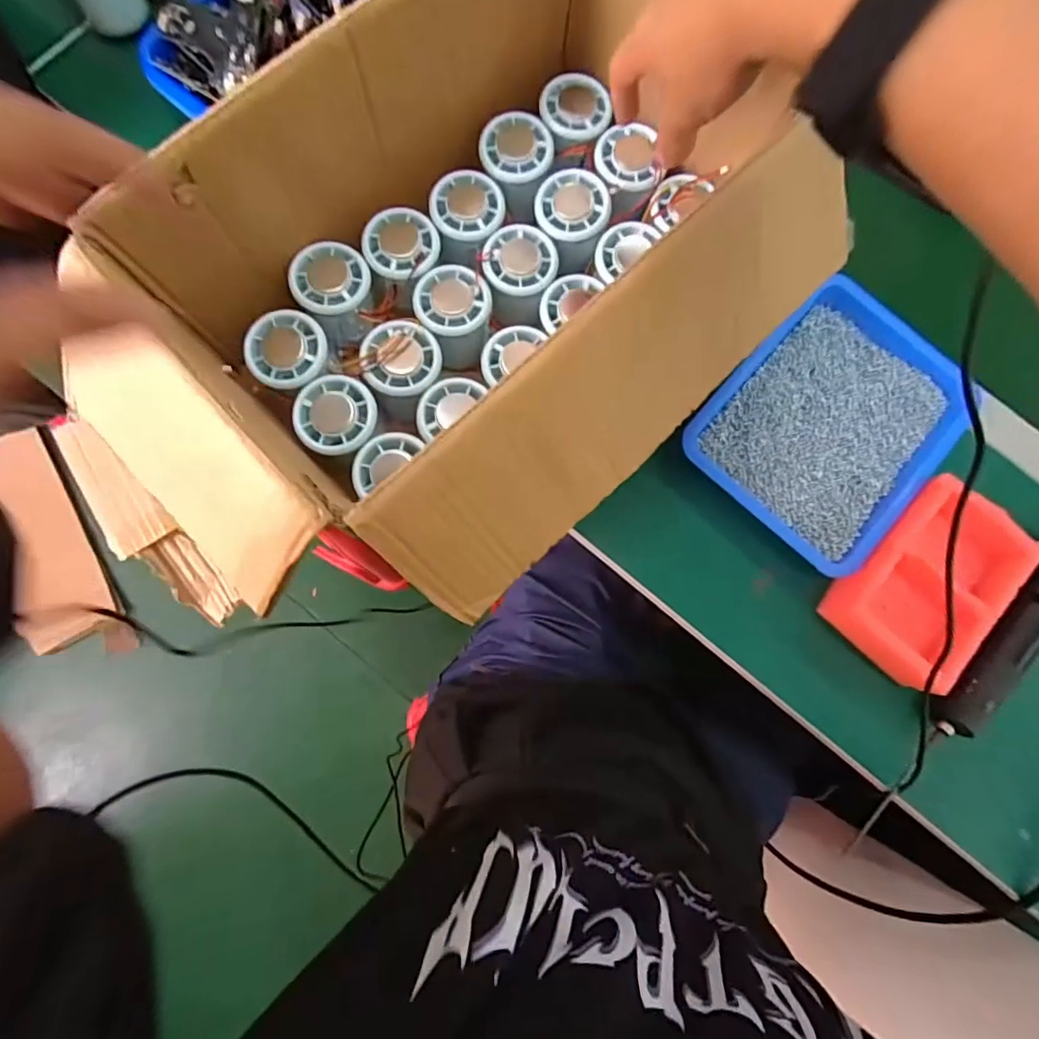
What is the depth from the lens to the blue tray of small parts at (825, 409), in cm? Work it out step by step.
Opposite edges: (911, 328), (752, 516)
Physical span across the view: about 20.9 cm
Span in the image = sqrt((911 - 752)^2 + (516 - 328)^2) = 246 px
Focal length: about 520 px
Distance = focal length * physical span / span in the image = 520 * 20.9 / 246 = 44.2 cm
